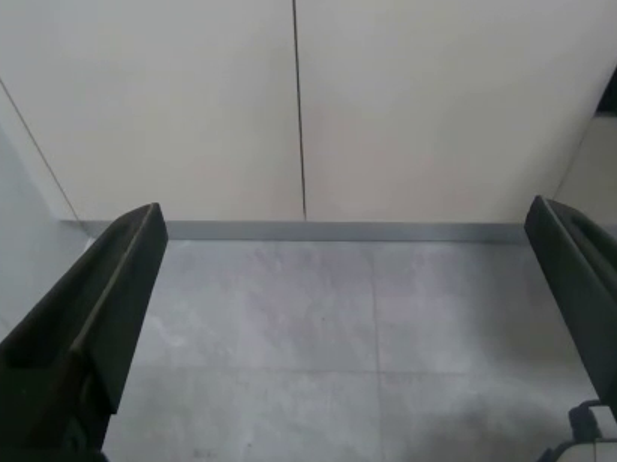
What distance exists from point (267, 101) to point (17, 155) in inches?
16.41

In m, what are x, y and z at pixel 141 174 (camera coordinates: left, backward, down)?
(0.273, -0.798, -0.092)

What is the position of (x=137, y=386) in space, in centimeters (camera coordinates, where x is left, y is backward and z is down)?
(28.7, -80.8, 26.1)

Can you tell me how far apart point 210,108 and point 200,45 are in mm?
96

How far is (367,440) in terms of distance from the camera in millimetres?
750

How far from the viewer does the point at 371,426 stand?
763mm

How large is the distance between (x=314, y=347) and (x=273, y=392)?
10.7 centimetres

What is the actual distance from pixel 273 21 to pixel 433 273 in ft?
1.86

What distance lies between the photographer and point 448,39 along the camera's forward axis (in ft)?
2.01

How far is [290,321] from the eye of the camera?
2.920 ft

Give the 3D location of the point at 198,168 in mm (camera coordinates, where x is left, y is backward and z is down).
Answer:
(176, -787, -101)

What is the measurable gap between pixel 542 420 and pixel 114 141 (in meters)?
0.81

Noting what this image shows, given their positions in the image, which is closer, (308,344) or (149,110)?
(149,110)

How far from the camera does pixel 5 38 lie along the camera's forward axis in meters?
0.62

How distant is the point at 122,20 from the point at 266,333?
547mm

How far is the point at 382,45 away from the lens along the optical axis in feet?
2.03

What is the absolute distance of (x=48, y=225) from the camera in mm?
856

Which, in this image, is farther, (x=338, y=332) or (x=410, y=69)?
(x=338, y=332)

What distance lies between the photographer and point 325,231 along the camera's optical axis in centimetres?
99.4

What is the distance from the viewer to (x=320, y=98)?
681mm
